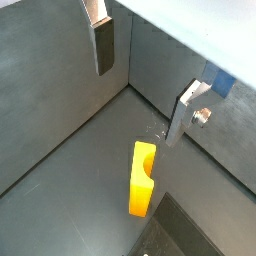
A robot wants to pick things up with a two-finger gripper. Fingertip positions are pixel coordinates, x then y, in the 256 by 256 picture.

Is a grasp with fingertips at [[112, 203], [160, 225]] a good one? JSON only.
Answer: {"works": false, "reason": "slips"}

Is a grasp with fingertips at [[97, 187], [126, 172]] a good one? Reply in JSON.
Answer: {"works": false, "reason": "finger_hits_object"}

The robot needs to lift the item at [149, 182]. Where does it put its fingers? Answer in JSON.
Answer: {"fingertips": [[123, 173], [154, 178]]}

